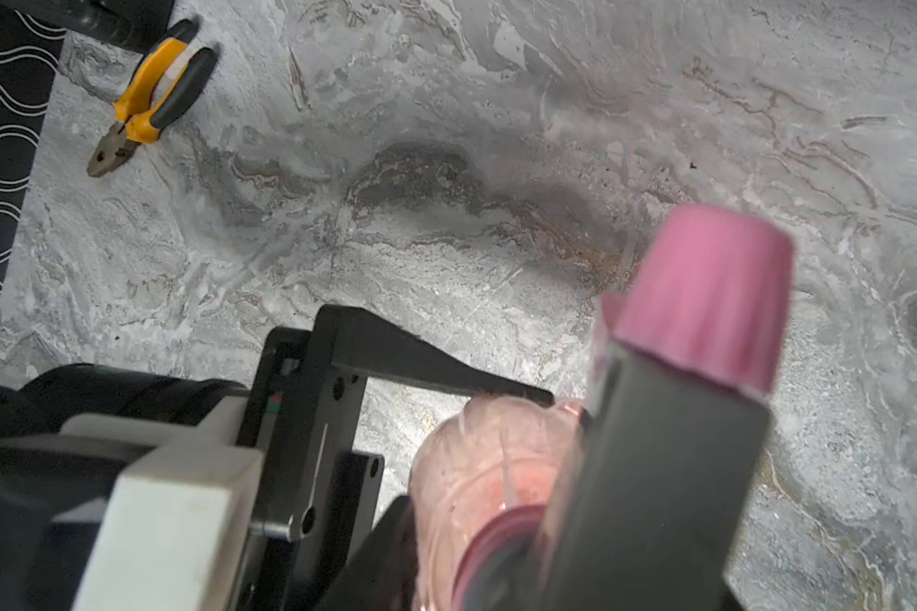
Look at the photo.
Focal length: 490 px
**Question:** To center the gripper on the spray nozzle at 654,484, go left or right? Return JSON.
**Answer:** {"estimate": "right"}

